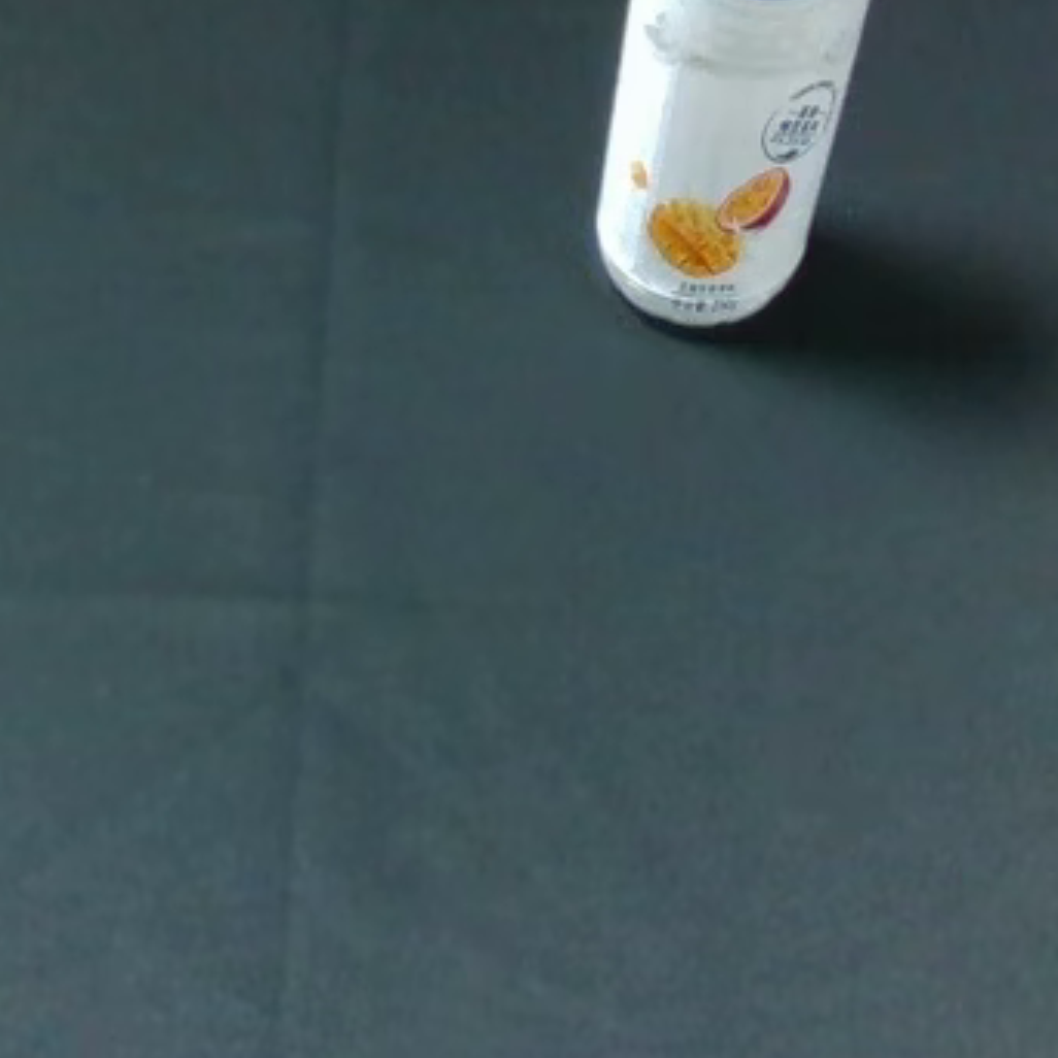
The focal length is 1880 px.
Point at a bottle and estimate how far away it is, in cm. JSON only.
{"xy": [731, 116], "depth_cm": 40.0}
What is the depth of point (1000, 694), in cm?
40.0
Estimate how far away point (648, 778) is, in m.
0.389
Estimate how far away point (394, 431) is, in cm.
43.6
